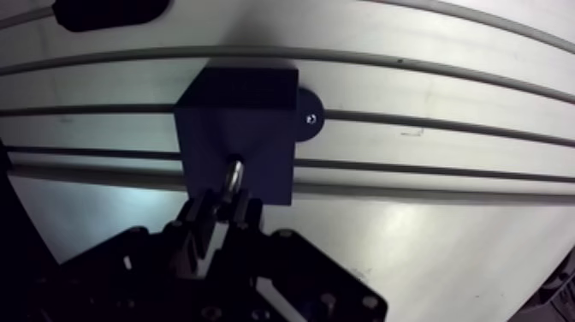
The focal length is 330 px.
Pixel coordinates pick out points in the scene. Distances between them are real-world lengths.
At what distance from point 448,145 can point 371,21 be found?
5.30 inches

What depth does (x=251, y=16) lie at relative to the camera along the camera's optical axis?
8.52 inches

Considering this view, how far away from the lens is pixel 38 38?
0.220 m

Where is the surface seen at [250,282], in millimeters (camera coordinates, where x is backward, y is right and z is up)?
(-100, -11, -36)

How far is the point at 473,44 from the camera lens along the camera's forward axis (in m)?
0.214

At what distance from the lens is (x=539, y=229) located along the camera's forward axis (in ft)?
1.063

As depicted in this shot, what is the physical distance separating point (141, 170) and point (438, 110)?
0.932 ft

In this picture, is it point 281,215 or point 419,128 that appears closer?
point 419,128

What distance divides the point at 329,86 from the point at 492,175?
0.661ft

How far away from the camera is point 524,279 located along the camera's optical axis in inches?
15.43

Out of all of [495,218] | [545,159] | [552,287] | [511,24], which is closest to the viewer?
[511,24]

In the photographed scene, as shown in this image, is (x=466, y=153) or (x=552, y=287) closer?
(x=466, y=153)

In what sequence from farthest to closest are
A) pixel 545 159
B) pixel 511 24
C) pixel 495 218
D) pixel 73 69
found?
pixel 495 218 > pixel 545 159 > pixel 73 69 > pixel 511 24

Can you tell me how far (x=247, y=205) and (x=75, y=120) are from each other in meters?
0.229

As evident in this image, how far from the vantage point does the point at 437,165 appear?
0.286 m

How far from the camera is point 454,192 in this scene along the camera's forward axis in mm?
307

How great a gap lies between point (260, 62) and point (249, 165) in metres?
0.083

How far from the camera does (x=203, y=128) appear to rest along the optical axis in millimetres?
195

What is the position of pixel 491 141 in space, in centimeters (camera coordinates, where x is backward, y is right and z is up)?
(-26.7, 19.8, 2.7)

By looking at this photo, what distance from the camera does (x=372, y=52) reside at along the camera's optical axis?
22.7cm

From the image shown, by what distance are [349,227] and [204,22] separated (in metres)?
0.234

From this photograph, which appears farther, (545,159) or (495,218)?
(495,218)

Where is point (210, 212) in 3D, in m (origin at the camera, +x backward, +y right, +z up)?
(-0.156, -0.036, -0.021)
